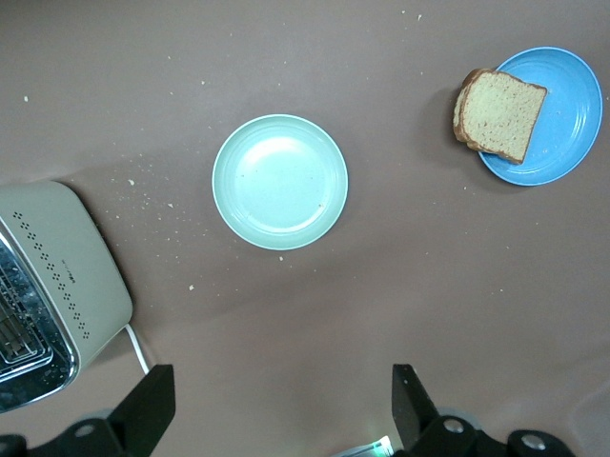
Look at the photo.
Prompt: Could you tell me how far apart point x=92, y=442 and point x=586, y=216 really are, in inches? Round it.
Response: 29

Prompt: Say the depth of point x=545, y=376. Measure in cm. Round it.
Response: 67

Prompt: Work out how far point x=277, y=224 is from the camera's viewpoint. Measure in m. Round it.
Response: 0.57

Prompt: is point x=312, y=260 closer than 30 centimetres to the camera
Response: No.

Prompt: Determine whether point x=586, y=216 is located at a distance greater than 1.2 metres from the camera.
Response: No.

